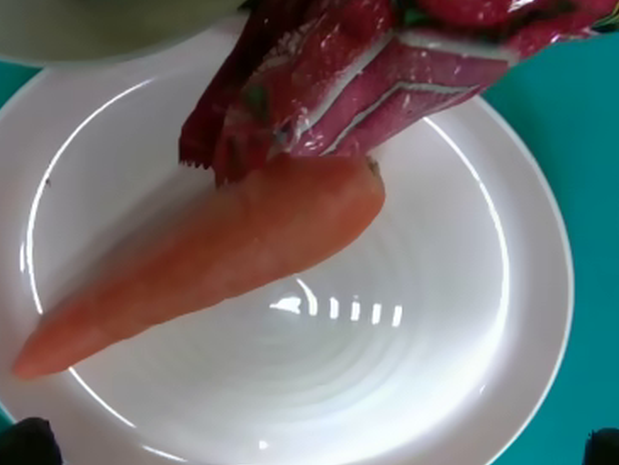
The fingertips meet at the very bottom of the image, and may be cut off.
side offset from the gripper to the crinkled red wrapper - right 13 mm
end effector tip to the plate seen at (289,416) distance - 116 mm
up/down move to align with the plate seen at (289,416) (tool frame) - down 74 mm
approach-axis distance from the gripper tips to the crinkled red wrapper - 35 mm
